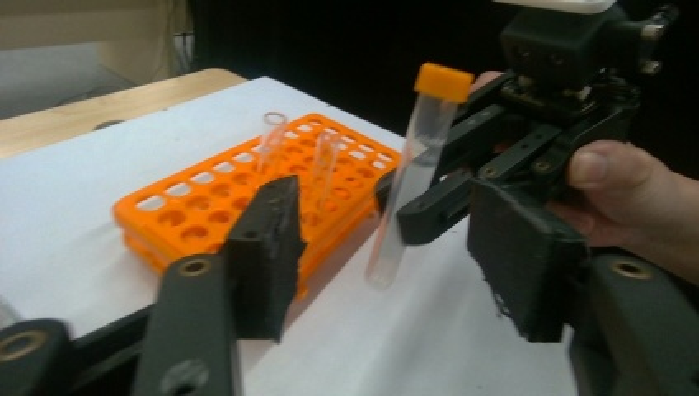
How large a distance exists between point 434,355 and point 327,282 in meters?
0.096

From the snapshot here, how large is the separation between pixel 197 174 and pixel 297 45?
1113 mm

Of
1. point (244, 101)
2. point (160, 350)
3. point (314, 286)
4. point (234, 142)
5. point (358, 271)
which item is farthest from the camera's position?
point (244, 101)

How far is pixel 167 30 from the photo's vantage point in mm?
1582

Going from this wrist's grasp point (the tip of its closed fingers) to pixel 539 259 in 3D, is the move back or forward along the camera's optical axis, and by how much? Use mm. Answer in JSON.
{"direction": "back", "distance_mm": 40}

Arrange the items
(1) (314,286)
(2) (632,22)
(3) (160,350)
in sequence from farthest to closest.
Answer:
(1) (314,286) > (2) (632,22) > (3) (160,350)

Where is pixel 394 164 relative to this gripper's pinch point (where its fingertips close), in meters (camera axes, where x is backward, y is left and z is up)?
(-0.249, -0.036, 0.036)

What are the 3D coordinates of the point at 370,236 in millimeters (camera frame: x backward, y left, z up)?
(-342, -20, -37)

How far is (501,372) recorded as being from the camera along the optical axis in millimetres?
259

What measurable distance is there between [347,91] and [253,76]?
1.483ft

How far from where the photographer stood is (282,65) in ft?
4.360

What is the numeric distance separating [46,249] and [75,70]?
6.790 feet

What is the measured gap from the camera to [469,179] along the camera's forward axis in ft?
0.527

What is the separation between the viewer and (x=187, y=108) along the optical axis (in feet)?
1.493

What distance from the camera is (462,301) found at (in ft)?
0.996

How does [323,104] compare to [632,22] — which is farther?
[323,104]

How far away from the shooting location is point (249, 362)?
225 millimetres

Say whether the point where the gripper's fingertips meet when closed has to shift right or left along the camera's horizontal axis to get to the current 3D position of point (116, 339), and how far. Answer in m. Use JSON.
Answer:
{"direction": "left", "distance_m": 0.051}

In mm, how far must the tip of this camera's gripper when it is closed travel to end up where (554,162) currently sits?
96

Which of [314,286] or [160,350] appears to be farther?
[314,286]

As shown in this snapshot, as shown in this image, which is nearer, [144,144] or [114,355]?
[114,355]

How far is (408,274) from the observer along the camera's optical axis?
315 mm

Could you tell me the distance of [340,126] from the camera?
402 mm

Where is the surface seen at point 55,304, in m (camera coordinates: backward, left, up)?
(-0.225, 0.186, -0.067)

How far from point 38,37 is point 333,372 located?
1653 millimetres

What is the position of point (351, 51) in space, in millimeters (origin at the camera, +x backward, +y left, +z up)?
(-1152, -9, 471)

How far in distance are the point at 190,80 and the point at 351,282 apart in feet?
1.476
